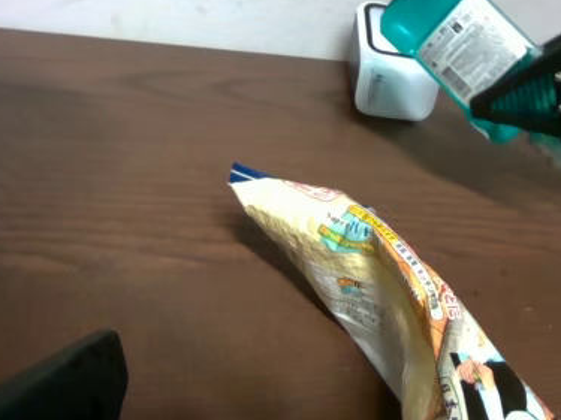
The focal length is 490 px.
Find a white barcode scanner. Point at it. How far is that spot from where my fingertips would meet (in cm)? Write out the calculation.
Where the fingertips would meet: pixel (348, 359), depth ≈ 9.5 cm
White barcode scanner: pixel (395, 88), depth ≈ 49.8 cm
Ahead = object depth - fingertip depth = 49.8 - 9.5 = 40.3 cm
Right of the fingertips ≈ 4.4 cm
Down from the fingertips ≈ -13.5 cm
Straight-line distance = √(ahead² + right² + down²) = √(40.3² + 4.4² + (-13.5)²) = 42.7 cm
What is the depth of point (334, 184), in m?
0.406
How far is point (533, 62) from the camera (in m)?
0.317
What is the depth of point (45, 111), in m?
0.402
